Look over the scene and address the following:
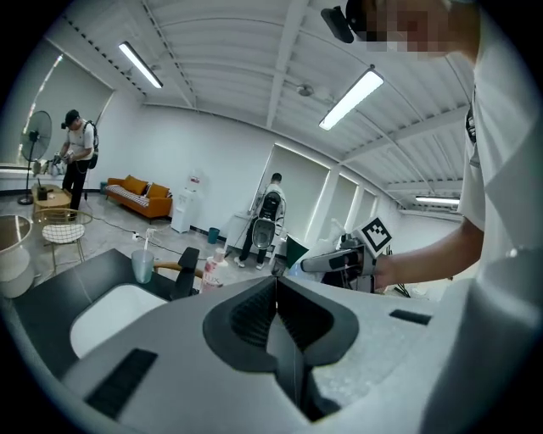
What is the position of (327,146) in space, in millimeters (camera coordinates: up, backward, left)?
(1585, -2608, -1228)

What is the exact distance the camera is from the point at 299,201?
303.0 centimetres

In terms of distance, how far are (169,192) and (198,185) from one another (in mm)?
816

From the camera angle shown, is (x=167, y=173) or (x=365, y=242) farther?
(x=167, y=173)

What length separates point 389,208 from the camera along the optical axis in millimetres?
3322

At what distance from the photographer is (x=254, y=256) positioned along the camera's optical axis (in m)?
2.511

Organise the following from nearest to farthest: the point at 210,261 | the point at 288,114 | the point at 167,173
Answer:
1. the point at 210,261
2. the point at 288,114
3. the point at 167,173

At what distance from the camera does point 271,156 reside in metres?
2.805

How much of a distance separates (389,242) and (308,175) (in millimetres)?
3036

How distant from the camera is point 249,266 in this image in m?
2.080

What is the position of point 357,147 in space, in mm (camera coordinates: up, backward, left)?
(1398, -2199, -1744)

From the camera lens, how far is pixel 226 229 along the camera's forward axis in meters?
2.715

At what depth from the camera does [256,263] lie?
7.438 ft

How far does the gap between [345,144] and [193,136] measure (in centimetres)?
336.8

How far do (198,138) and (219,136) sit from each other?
1.639ft

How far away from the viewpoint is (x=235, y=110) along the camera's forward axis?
89.01 inches

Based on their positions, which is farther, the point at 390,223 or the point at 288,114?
the point at 390,223

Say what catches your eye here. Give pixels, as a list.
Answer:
- clear cup (142, 264)
